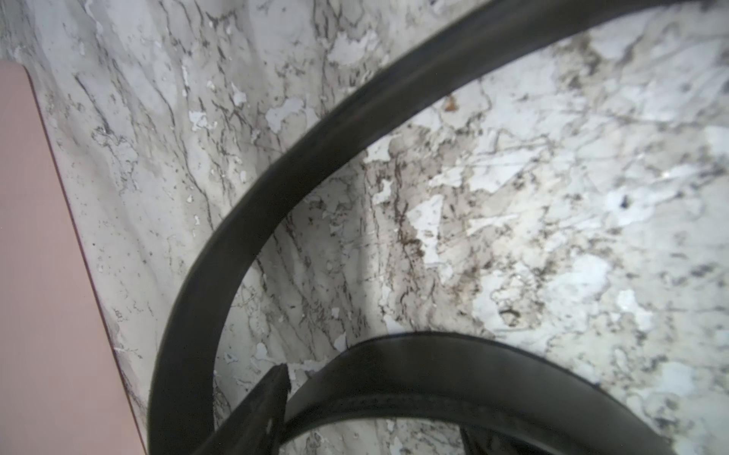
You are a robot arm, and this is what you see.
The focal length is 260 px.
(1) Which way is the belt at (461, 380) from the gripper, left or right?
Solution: Right
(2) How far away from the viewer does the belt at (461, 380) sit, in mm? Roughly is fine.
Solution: 74 mm
